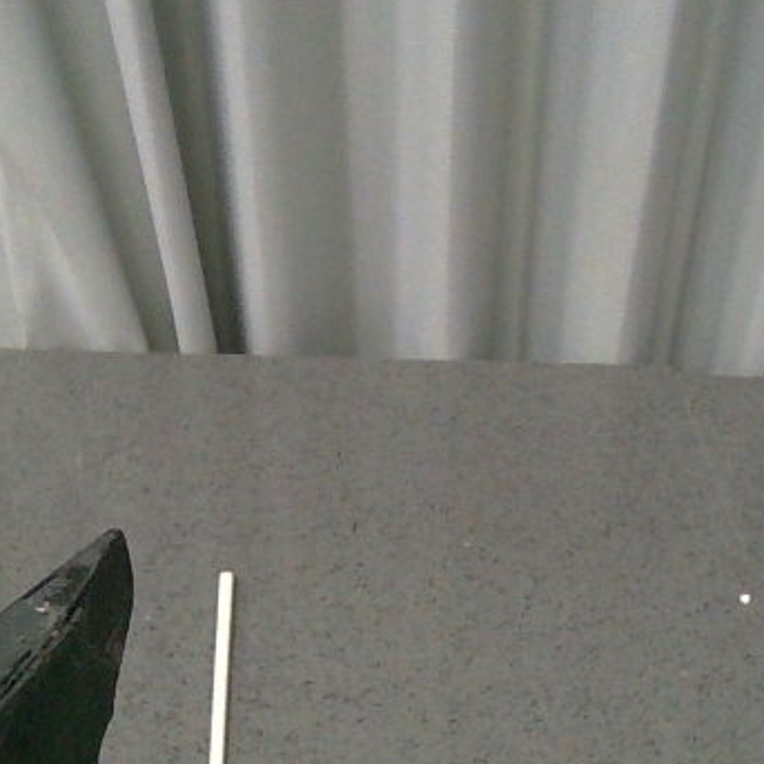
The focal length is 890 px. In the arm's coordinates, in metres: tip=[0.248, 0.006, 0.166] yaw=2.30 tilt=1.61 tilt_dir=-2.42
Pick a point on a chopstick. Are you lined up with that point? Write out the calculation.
Chopstick: pixel (217, 725)
Going straight down, the gripper lands: below the image
Error right in the image: about -0.100 m
Error up in the image: about 0.199 m
Image right, in the arm's axes = (cos(yaw), sin(yaw)) = (cos(2.30), sin(2.30)) = (-0.666, 0.746)
Image up, in the arm's axes = (-sin(yaw), cos(yaw)) = (-0.746, -0.666)
Move = error right * image right + error up * image up = -0.100 * (-0.666, 0.746) + 0.199 * (-0.746, -0.666) = (-0.082, -0.207) m
New position = tip + move = (0.248, 0.006) + (-0.082, -0.207) = (0.166, -0.201) m
Length of the move = sqrt((-0.082)^2 + (-0.207)^2) = 0.223 m
Lined up (within 0.02 m)? 0.223 >= 0.02, so no
